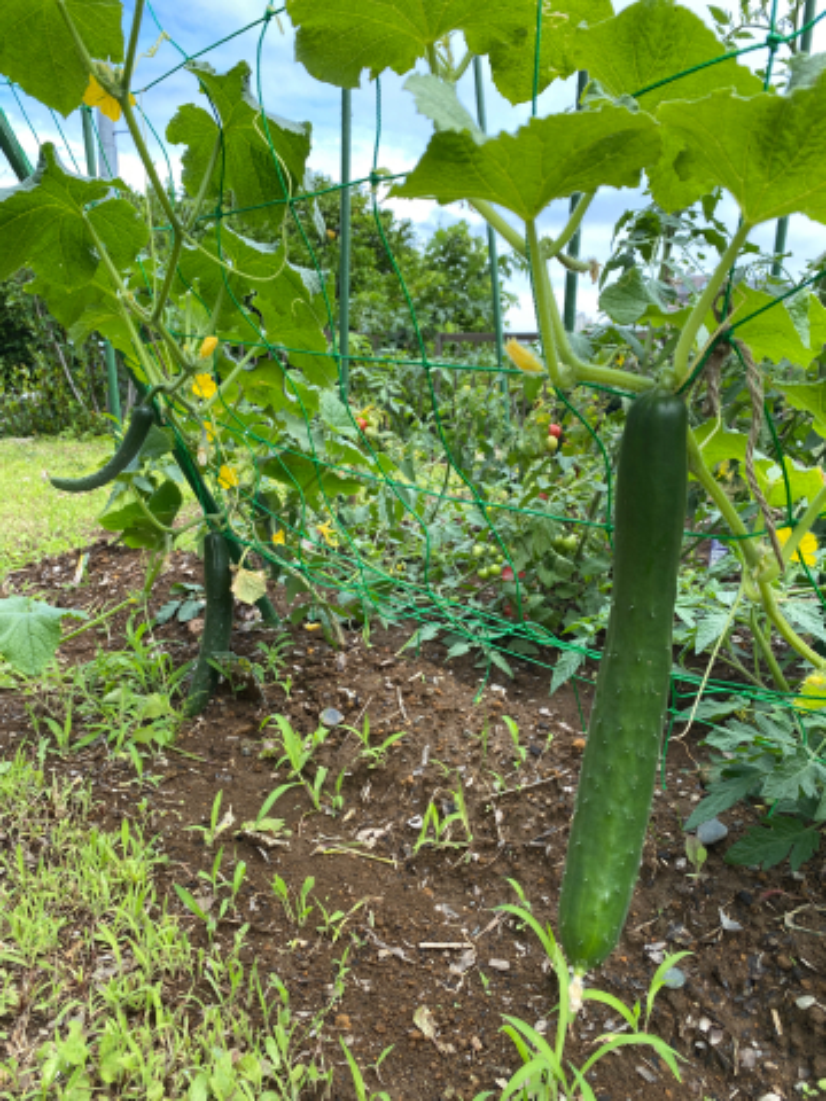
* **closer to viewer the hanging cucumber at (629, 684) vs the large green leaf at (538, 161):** large green leaf
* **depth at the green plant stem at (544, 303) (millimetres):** 421
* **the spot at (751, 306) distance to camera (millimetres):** 447
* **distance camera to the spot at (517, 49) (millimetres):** 500
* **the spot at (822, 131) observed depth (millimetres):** 362
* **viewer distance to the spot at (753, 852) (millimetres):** 636
